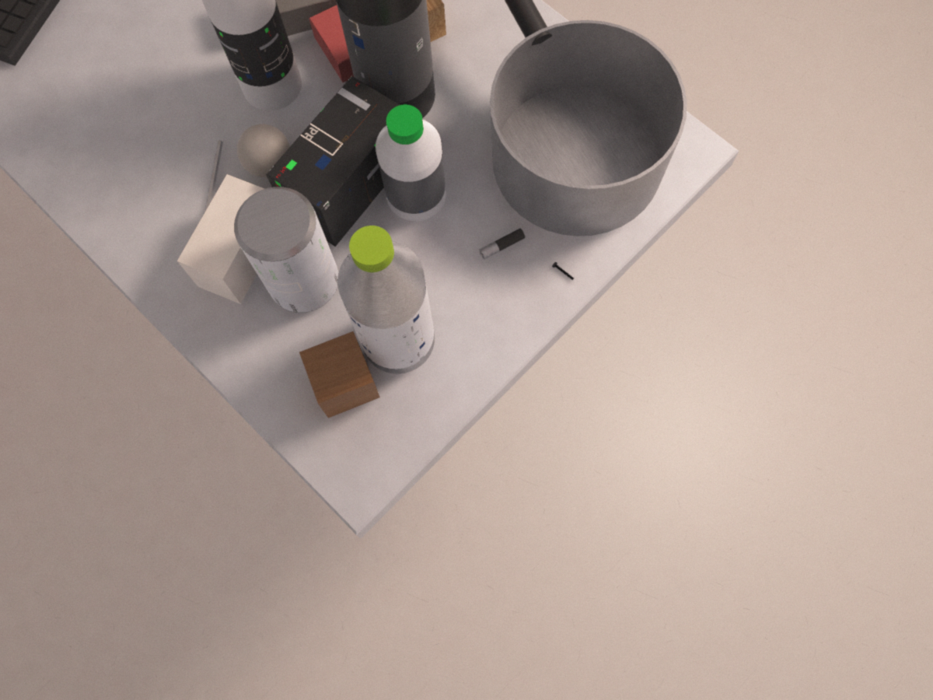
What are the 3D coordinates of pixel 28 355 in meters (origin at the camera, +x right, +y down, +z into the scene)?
(-0.815, 0.011, 1.631)

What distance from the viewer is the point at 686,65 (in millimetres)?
1797

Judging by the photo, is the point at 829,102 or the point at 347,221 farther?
the point at 829,102

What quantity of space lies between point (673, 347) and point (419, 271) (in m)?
1.04

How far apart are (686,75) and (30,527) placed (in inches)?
59.52

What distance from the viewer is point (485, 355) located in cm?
78.7

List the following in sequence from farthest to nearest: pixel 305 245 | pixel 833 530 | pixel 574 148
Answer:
pixel 833 530
pixel 574 148
pixel 305 245

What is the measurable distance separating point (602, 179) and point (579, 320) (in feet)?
2.63

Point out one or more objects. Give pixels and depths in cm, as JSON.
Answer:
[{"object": "bottle", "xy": [411, 164], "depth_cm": 74.3}, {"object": "block", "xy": [219, 245], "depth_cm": 76.4}]

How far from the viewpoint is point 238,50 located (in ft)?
2.58

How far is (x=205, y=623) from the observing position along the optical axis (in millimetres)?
1472

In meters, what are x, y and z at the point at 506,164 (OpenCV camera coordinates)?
(0.035, -0.163, 0.771)

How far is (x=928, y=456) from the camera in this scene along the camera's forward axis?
1.53 m

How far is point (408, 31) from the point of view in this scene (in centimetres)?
74.0

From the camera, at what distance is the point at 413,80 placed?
0.80 meters

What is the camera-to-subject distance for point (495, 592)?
147.6cm

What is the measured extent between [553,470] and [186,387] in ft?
2.24

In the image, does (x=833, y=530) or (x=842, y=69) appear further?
(x=842, y=69)
